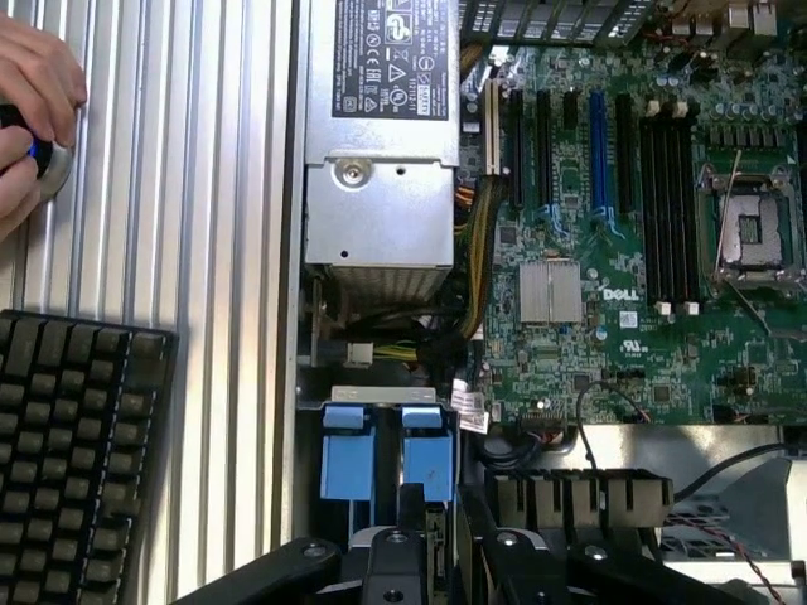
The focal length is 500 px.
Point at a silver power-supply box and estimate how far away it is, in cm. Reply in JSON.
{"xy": [382, 132], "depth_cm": 21.0}
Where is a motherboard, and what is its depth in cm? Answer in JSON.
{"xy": [648, 261], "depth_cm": 35.4}
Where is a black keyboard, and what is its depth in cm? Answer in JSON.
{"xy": [85, 385], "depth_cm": 32.6}
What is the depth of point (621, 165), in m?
0.363
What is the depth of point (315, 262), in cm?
20.5
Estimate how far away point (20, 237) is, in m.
0.367
